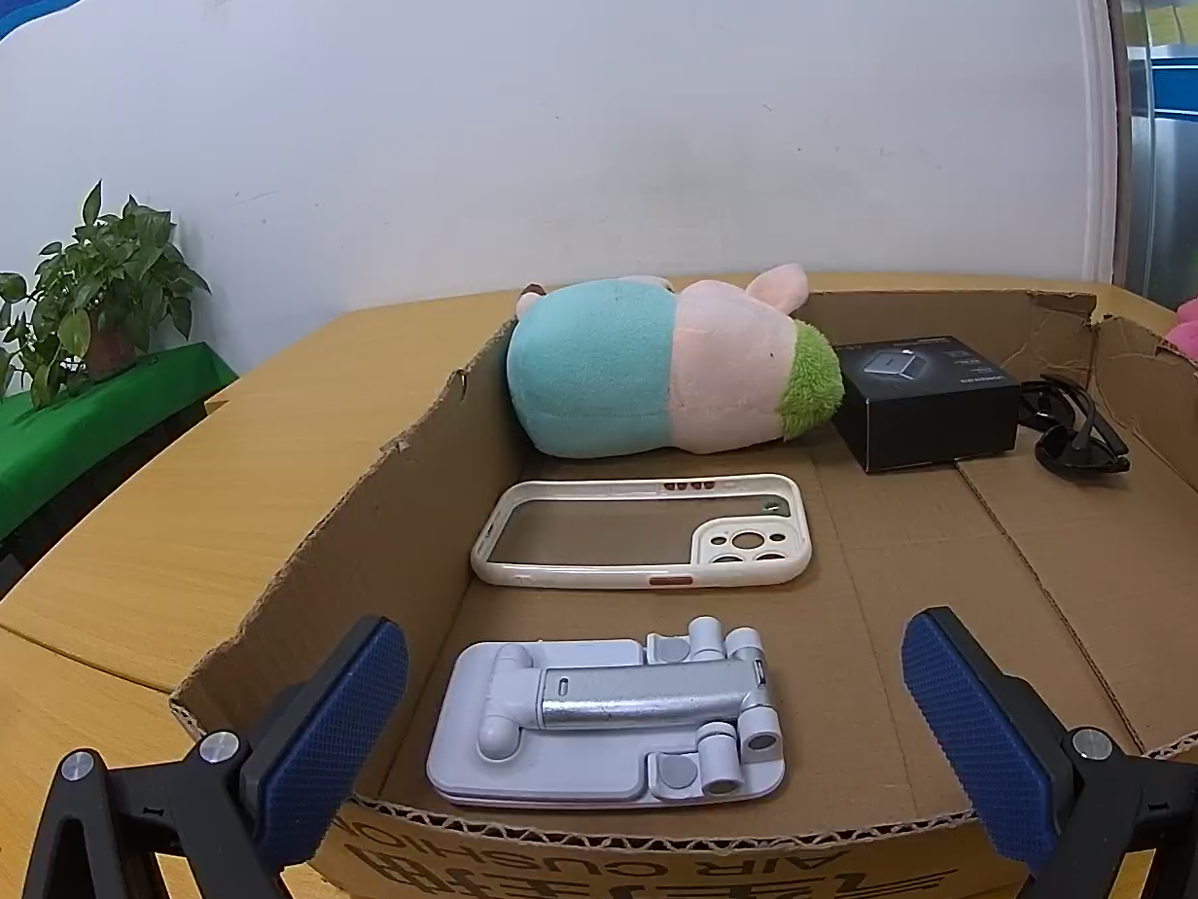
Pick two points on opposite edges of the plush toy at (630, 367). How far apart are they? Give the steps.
Physical span ≈ 17.5 cm
Edges: (508, 377), (834, 352)
Apparent span = √((834 - 508)² + (377 - 352)²) = 327 px
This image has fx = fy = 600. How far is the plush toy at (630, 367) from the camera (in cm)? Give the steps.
Depth = focal length · physical span / apparent span = 600 · 17.5 / 327 = 32.1 cm
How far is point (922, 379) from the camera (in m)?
0.312
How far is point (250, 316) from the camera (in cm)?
90.9
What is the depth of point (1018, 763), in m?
0.060
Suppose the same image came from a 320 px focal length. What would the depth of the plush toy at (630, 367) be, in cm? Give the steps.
Depth = focal length · physical span / apparent span = 320 · 17.5 / 327 = 17.1 cm
